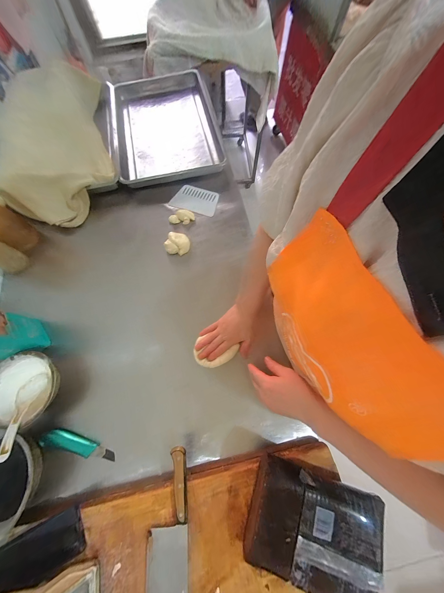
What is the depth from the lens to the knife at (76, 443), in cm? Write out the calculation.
Opposite edges: (40, 437), (115, 456)
Actual size across the view ≈ 17.4 cm
Apparent size = √((115 - 40)² + (456 - 437)²) = 77 px
Focal length ≈ 190 px
Depth = focal length · actual size / apparent size = 190 · 17.4 / 77 = 42.9 cm
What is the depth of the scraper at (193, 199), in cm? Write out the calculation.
Opposite edges: (170, 200), (215, 211)
Actual size across the view ≈ 16.3 cm
Apparent size = √((215 - 170)² + (211 - 200)²) = 46 px
Depth = focal length · actual size / apparent size = 190 · 16.3 / 46 = 67.3 cm
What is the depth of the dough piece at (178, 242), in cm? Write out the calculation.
Opposite edges: (163, 244), (190, 244)
Actual size across the view ≈ 8.3 cm
Apparent size = 190 - 163 = 27 px
Depth = focal length · actual size / apparent size = 190 · 8.3 / 27 = 58.4 cm
